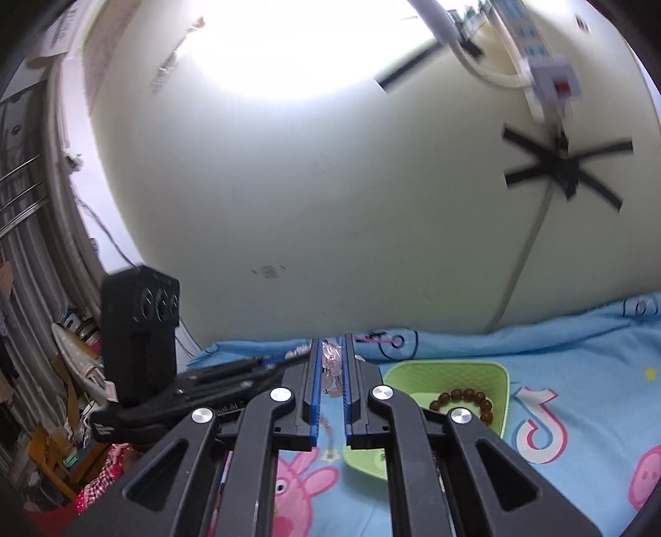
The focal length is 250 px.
With pixel <129, 331> as zero, what's the depth of pixel <170, 248>?
A: 126 mm
B: 479 mm
C: 307 mm
D: 197 mm
-> B
Please report the distance between the lens and pixel <133, 162>.
A: 745 mm
B: 295 mm
C: 469 mm
-> C
Which one is closer up, pixel <486, 388> or pixel <414, 74>?
A: pixel <414, 74>
B: pixel <486, 388>
-> A
What is the distance between the camera and pixel <448, 392>?
A: 731 mm
B: 302 mm
C: 470 mm
-> B
Depth reading at pixel <186, 343>?
A: 485 mm
B: 783 mm
C: 300 mm
-> B
Report the point-to-point distance between pixel <448, 392> and pixel <414, 74>.
A: 91 mm
B: 193 mm
C: 411 mm
-> C
